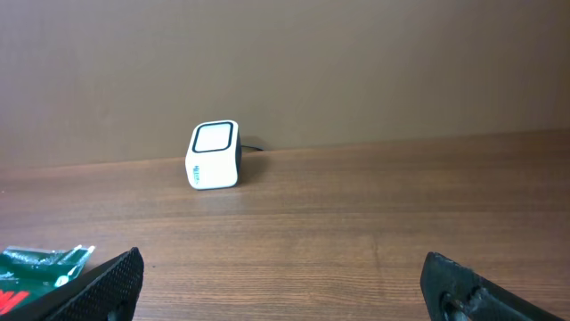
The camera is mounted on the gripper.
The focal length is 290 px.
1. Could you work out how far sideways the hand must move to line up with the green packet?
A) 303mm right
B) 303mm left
B)
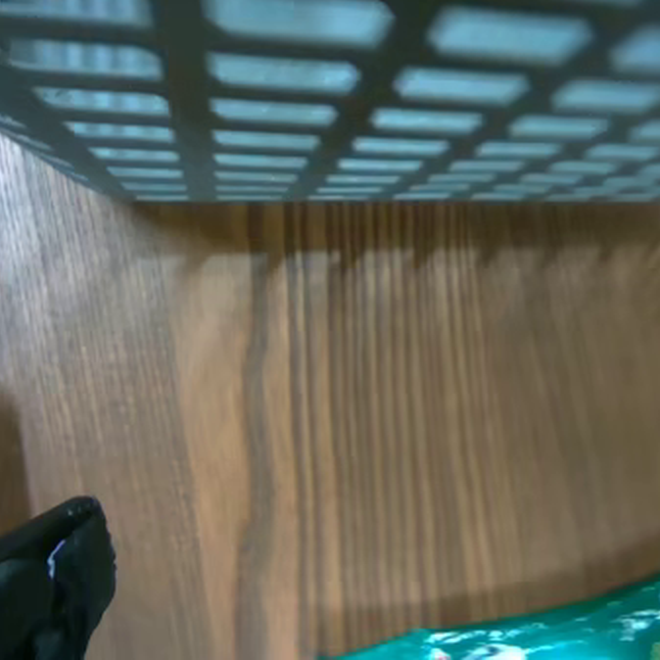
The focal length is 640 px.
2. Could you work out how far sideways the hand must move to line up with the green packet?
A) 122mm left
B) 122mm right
B)
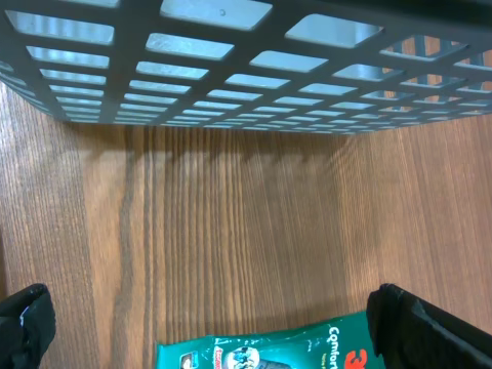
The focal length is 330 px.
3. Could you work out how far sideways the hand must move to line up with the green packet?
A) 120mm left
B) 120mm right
B)
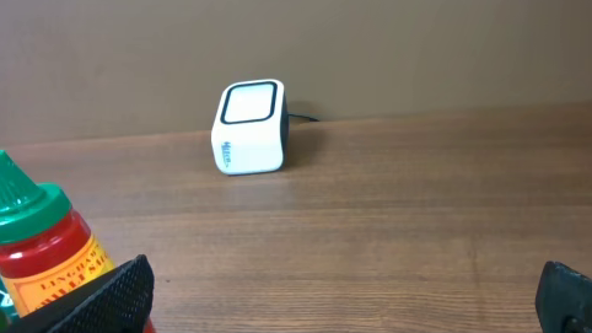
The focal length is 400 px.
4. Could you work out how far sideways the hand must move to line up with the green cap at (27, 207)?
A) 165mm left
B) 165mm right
A)
